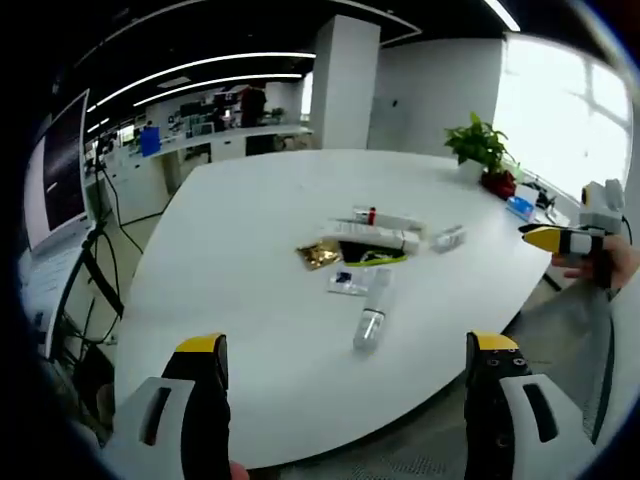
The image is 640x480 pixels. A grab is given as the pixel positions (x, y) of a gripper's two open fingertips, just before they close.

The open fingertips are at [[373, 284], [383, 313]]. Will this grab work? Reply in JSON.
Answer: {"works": false, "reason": "too_narrow"}

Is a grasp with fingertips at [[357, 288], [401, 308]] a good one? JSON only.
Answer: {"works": true}

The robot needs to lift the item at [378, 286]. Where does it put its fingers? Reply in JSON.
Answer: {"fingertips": [[357, 303], [392, 313]]}

